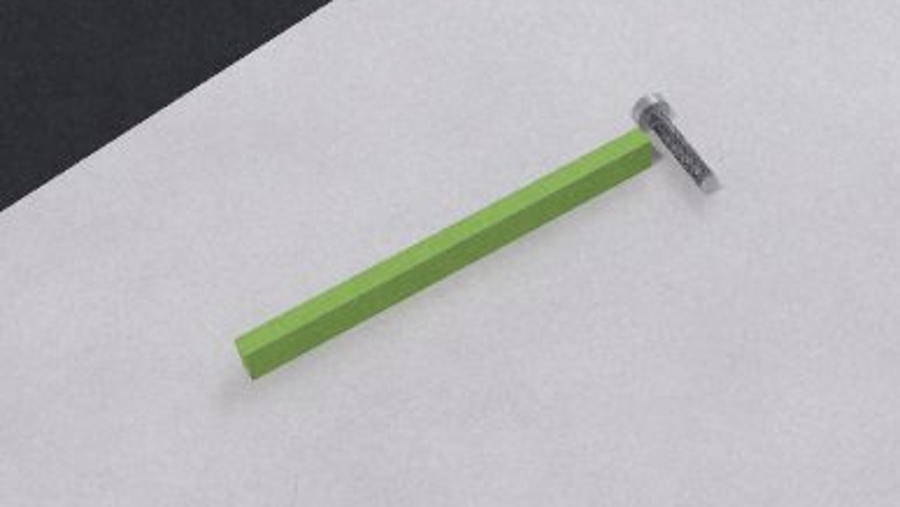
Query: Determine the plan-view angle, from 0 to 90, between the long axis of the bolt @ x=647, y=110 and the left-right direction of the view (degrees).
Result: Approximately 64 degrees
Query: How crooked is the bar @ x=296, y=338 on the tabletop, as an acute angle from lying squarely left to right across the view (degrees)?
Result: Approximately 31 degrees
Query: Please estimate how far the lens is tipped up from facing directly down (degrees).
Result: Approximately 38 degrees
